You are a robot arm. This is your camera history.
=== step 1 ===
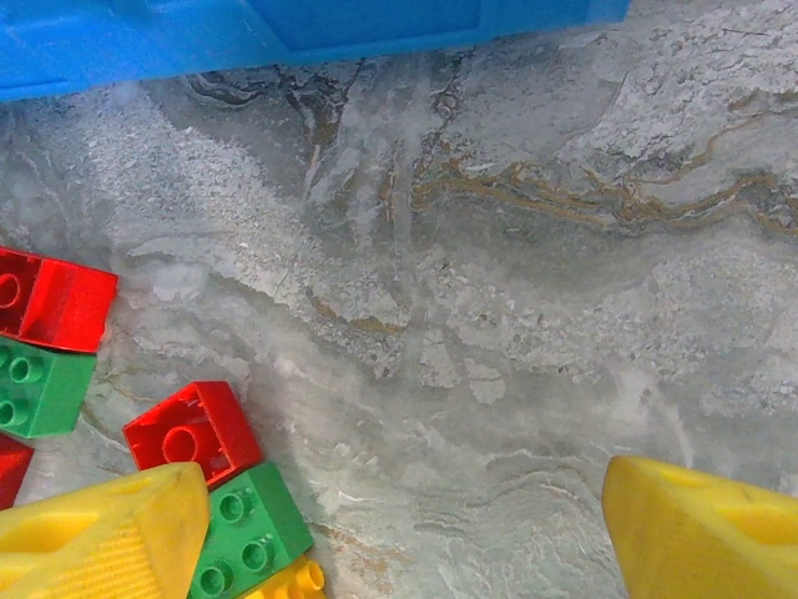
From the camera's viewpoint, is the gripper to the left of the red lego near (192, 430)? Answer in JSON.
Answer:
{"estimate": false}
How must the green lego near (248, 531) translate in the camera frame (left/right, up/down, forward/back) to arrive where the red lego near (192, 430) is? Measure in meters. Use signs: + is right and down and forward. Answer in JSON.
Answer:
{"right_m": -0.02, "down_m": -0.03, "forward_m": 0.00}
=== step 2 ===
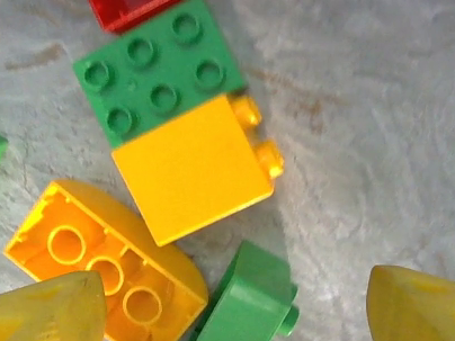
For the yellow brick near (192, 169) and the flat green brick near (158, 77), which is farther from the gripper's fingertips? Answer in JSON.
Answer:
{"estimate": "flat green brick"}
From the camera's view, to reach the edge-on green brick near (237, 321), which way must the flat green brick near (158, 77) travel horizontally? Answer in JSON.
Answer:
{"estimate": "right"}
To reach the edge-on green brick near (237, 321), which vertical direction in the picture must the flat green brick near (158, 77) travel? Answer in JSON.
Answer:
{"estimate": "down"}
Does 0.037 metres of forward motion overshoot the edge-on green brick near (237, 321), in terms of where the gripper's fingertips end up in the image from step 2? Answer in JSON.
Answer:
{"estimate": true}
